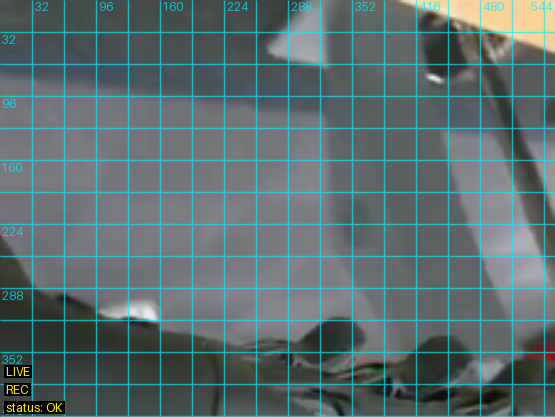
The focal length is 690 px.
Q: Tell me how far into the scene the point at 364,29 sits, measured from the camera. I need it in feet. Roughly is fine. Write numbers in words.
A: Five feet.
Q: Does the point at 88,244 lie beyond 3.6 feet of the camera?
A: Yes.
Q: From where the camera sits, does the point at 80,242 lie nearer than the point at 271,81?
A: No.
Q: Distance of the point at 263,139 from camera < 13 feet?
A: Yes.
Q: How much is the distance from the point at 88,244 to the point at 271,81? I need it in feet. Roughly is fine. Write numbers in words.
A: Three feet.
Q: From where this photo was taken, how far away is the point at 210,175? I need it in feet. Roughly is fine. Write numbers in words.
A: Seven feet.
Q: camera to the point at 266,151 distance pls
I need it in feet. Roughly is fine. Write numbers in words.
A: Seven feet.
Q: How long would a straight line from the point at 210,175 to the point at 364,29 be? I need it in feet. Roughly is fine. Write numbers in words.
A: Three feet.
